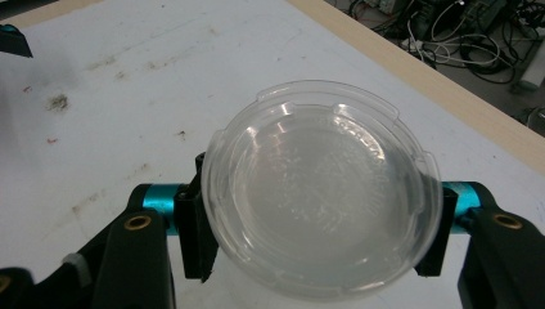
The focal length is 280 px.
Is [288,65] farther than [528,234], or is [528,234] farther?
[288,65]

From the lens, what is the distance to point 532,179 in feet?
0.865

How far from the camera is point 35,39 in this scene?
381mm

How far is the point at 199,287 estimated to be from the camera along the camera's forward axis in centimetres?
21.6

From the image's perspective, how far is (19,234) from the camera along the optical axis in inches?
9.45

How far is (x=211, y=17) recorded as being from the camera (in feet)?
1.322

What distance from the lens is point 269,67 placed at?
13.61 inches

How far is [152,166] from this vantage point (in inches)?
10.78

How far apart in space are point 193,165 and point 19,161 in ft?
0.582

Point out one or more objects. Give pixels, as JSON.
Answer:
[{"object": "clear cup", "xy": [321, 193]}]

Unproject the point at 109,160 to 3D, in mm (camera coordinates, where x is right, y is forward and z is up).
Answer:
(-162, 278, -5)

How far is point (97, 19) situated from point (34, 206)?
0.289m

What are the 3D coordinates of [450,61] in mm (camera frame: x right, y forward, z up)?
(831, 1285, 436)

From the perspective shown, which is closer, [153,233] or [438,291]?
[153,233]

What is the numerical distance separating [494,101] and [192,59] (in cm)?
132.4

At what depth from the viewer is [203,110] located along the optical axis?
0.311m

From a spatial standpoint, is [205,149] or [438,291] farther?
[205,149]

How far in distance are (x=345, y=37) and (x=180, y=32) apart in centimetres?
22.7
